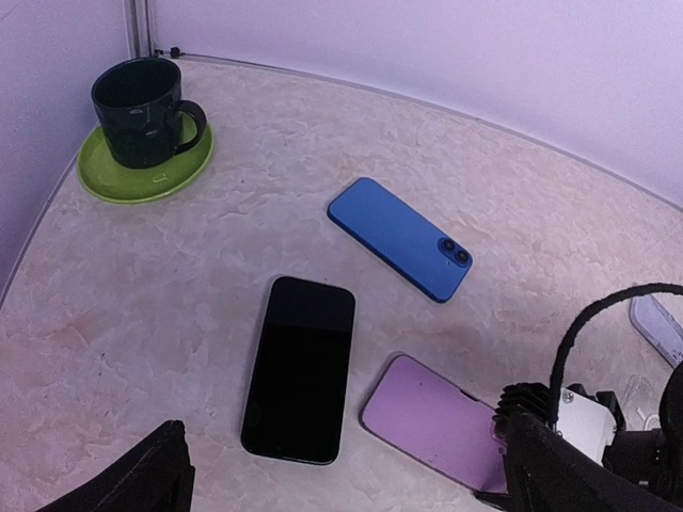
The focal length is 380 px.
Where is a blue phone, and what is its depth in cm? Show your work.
Position in the image: (366, 210)
Edge pixels: (343, 192), (459, 282)
Apparent size = √((459 − 343)² + (282 − 192)²) = 147 px
Actual size ≈ 14.5 cm
Depth = focal length × actual size / apparent size = 380 × 14.5 / 147 = 37.5 cm
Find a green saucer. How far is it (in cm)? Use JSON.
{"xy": [117, 184], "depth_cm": 32.7}
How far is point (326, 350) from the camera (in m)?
0.29
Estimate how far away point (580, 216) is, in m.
0.47
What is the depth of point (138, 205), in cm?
32.4
